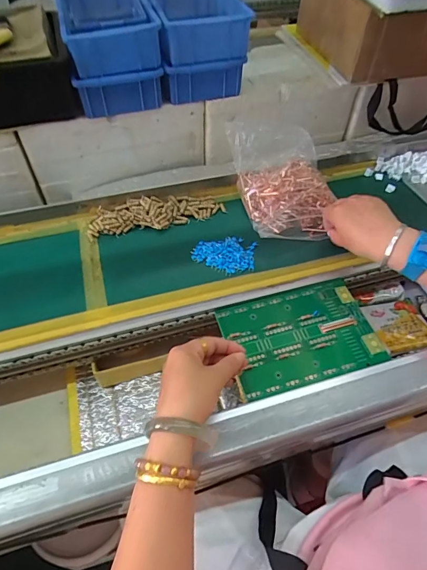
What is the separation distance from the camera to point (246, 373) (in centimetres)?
43.7

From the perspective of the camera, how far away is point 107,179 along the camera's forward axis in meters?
0.683

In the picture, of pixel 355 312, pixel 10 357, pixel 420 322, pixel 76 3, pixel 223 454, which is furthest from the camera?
pixel 76 3

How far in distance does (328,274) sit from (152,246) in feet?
0.806

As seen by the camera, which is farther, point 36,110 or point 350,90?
point 350,90

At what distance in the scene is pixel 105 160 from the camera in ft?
2.152

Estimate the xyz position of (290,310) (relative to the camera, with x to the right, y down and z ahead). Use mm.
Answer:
(97, 33, 487)

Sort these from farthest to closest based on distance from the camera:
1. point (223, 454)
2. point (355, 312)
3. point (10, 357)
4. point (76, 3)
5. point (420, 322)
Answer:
point (76, 3), point (420, 322), point (355, 312), point (10, 357), point (223, 454)

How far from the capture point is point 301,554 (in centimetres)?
38.2

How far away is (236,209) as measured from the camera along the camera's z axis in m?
0.583

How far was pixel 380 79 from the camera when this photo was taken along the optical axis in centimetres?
65.3

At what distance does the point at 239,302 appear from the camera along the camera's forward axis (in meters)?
0.488

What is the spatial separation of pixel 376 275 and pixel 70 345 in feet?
1.359

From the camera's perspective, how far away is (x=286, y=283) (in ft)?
1.661

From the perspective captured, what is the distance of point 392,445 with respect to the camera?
0.545m

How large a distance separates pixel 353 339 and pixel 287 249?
0.484ft

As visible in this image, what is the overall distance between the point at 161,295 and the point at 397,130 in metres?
0.594

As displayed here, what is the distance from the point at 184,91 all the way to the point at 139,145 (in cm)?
11.6

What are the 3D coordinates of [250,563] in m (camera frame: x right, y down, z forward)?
(0.043, 0.323, 0.448)

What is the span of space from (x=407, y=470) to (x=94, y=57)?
698mm

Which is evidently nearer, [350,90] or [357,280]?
[357,280]

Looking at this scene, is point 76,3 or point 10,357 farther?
point 76,3

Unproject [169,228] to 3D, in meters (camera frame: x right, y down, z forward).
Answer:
(-0.064, -0.082, 0.555)
